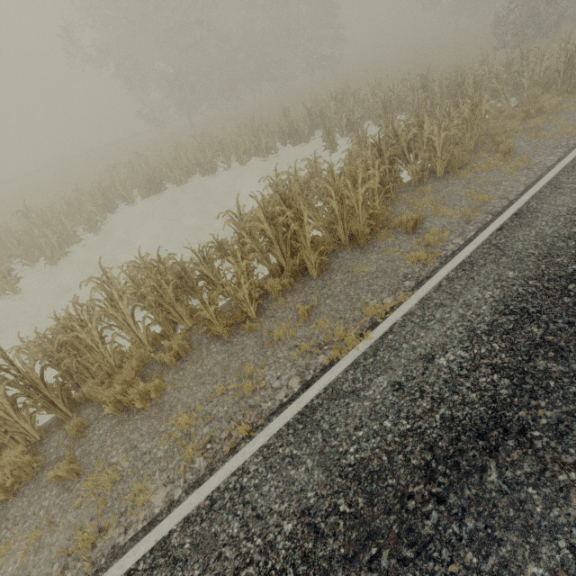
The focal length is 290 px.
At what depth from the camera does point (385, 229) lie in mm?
7285

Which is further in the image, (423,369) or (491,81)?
(491,81)

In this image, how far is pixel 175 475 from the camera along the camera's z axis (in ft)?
13.1

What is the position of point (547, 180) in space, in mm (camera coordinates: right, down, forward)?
(6223, -2578, 6902)

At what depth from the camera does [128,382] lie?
5.35 metres

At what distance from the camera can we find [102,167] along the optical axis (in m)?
26.2

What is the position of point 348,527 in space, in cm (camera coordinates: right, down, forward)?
(62, 244, 292)

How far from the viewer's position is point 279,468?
11.7 feet

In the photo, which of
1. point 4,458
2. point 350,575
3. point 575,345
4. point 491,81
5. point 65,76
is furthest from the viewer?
point 65,76

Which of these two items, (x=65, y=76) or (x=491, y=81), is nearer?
(x=491, y=81)

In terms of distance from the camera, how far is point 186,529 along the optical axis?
3326mm

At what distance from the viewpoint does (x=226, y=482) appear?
3.61m

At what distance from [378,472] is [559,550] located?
4.97ft

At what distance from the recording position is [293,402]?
422 cm

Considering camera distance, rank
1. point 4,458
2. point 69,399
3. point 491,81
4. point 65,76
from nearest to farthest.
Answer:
1. point 4,458
2. point 69,399
3. point 491,81
4. point 65,76

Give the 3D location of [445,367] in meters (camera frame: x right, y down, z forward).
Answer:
(2.16, 1.09, 3.96)

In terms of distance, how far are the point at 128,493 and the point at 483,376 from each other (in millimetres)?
5034

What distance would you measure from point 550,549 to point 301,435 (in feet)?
8.10

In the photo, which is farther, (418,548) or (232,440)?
(232,440)

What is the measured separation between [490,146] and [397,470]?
1050 centimetres

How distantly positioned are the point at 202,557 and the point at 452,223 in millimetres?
7526
